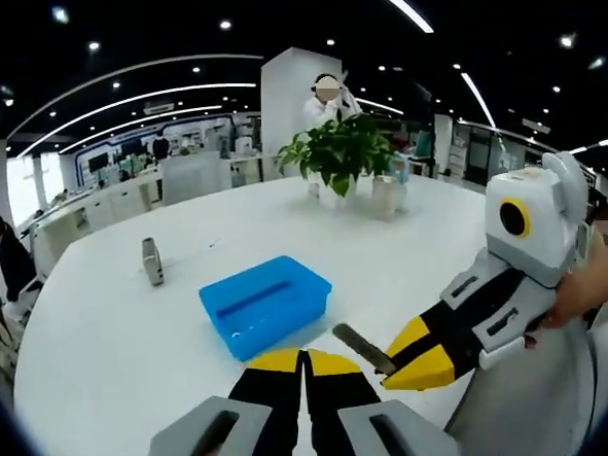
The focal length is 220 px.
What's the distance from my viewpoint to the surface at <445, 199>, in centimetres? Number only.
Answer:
96.3
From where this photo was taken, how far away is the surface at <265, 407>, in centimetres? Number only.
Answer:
5.3
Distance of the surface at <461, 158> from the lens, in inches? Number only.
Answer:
185.5
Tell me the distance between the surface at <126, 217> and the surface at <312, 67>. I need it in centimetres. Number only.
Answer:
337.0
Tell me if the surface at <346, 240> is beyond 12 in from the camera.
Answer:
yes
